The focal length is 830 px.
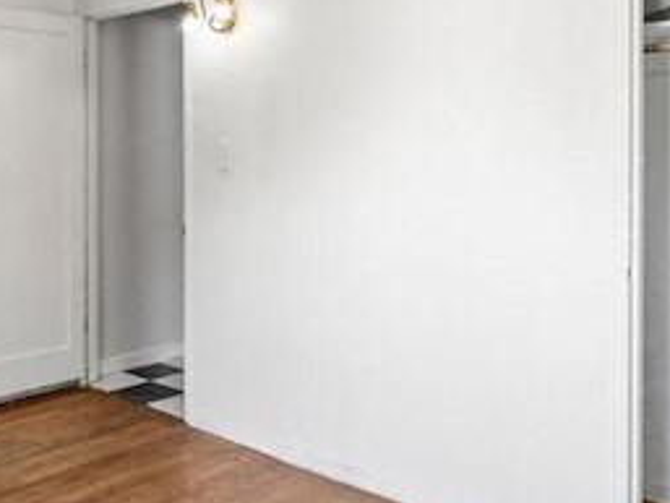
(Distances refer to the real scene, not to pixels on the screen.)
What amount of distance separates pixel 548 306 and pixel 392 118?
88cm

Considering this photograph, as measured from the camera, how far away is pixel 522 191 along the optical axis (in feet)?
9.85

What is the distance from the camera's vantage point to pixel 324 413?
3.59 m

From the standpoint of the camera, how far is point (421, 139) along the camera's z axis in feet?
10.5

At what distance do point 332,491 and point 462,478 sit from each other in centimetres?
52

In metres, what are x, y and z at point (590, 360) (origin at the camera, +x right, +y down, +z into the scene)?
(0.77, 0.33, 2.92)

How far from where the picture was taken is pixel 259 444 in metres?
3.82

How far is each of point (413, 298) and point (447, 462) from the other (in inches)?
23.6

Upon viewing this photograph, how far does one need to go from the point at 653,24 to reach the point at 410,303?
1.34m

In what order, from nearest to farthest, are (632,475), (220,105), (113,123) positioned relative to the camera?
(632,475), (220,105), (113,123)

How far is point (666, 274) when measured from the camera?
3.45 meters

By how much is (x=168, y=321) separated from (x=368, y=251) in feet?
7.50

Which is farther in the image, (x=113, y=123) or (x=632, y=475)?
(x=113, y=123)

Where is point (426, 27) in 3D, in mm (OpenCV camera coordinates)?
(324, -839, 3153)

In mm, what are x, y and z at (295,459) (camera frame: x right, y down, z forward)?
(-191, 879, 3685)

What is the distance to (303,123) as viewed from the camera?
3.54 meters

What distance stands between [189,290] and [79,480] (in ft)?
3.49

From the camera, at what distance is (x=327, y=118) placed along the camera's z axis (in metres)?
3.46

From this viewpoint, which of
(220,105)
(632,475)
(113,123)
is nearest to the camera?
(632,475)

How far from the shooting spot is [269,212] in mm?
3683

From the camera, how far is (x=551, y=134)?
115 inches
